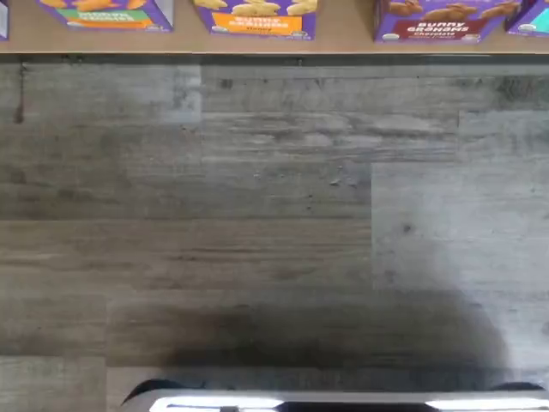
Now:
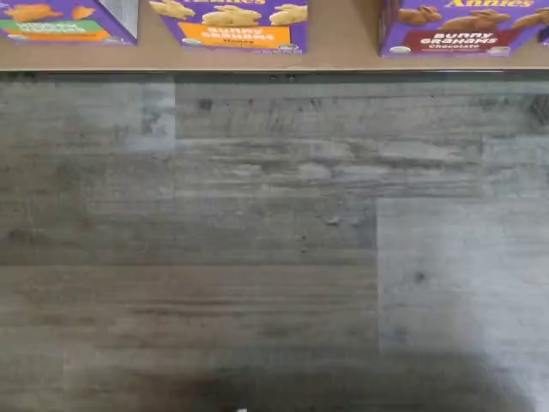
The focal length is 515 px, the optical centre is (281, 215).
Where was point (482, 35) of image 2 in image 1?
[456, 24]
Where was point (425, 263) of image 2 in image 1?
[411, 217]
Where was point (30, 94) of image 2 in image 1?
[77, 74]
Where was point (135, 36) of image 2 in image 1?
[171, 24]
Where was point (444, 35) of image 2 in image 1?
[426, 24]
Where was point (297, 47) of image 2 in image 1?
[306, 34]
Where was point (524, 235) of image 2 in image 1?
[493, 193]
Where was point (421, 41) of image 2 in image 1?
[408, 29]
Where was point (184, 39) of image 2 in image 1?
[213, 27]
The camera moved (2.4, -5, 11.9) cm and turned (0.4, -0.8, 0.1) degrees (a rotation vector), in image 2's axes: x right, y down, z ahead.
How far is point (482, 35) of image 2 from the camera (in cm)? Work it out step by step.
Same point in image 1: (456, 24)
Lens distortion: small
With the camera's turn undone = (456, 24) rotated by (-0.4, 0.8, -0.1) degrees = (463, 27)
Disparity in x = 463 - 482 = -19 px
Pixels from centre = 463 - 281 = 182 px
Depth = (focal length * move right - pixels from centre * move ahead) / disparity = (515 * 2.4 - 182 * 11.9) / (-19) = (1236 - 2165.8) / (-19) = -929.8 / (-19) = 48.9 cm
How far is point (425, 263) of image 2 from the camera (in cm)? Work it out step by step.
Same point in image 1: (411, 217)
Lens distortion: small
With the camera's turn undone = (411, 217) rotated by (-0.4, 0.8, -0.1) degrees = (419, 220)
Disparity in y = 220 - 263 = -43 px
Pixels from centre = 220 - 215 = 5 px
Depth = (focal length * move down - pixels from centre * move ahead) / disparity = (515 * (-5) - 5 * 11.9) / (-43) = (-2575 - 59.5) / (-43) = -2634.5 / (-43) = 61.3 cm
